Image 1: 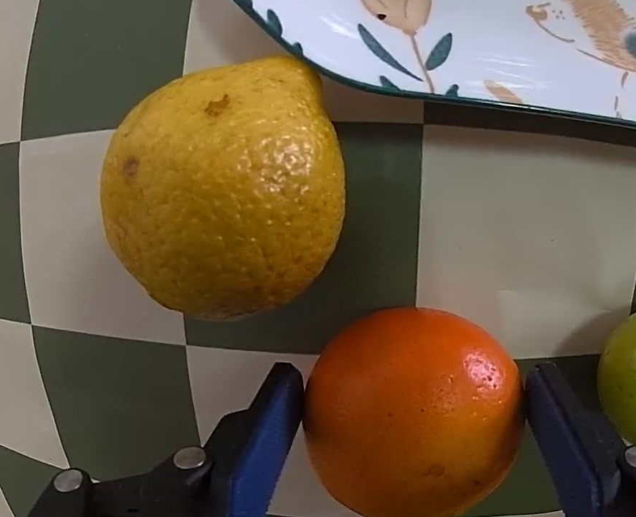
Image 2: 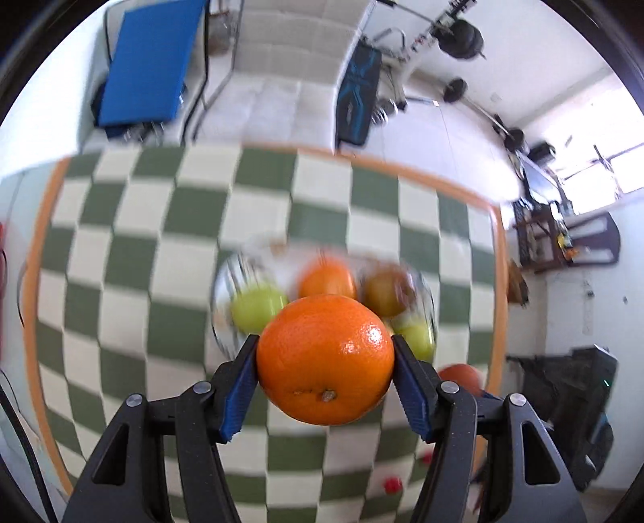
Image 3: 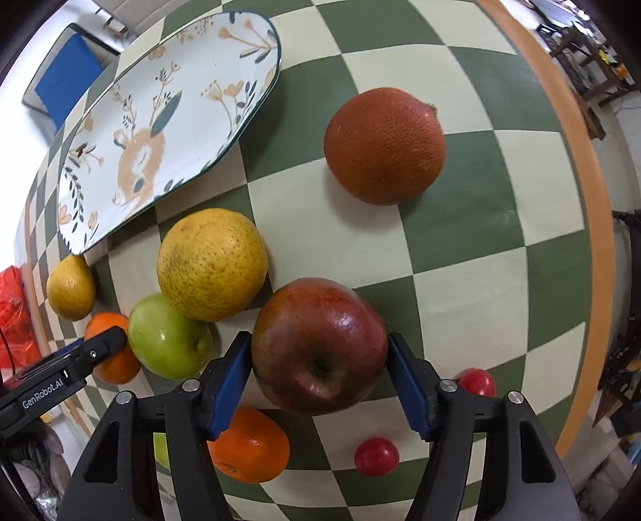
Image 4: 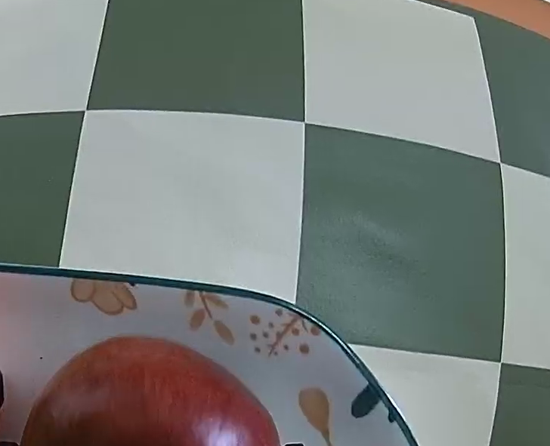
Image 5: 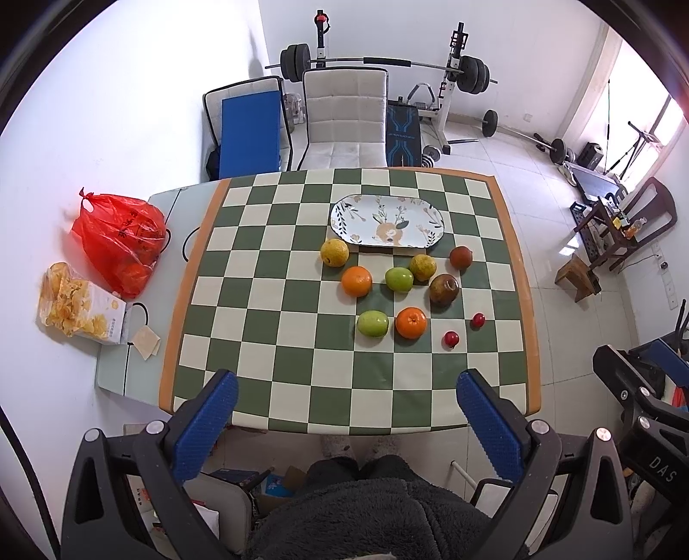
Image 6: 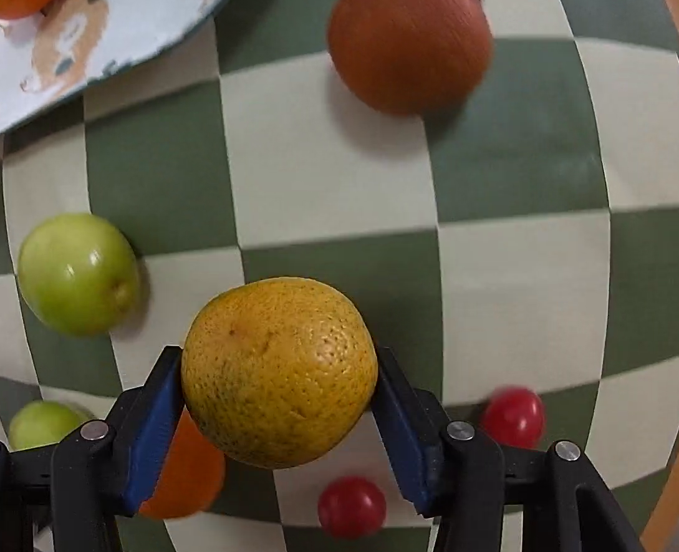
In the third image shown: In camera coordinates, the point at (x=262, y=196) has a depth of 14 cm.
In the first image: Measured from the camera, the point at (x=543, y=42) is 10 cm away.
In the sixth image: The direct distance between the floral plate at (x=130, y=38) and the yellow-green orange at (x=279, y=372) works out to 16 cm.
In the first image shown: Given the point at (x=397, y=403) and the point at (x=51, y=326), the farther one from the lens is the point at (x=51, y=326).
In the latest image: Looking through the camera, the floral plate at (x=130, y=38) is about 13 cm away.
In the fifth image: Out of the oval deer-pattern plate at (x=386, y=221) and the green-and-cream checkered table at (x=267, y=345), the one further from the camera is the oval deer-pattern plate.
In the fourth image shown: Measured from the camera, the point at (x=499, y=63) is 19 cm away.
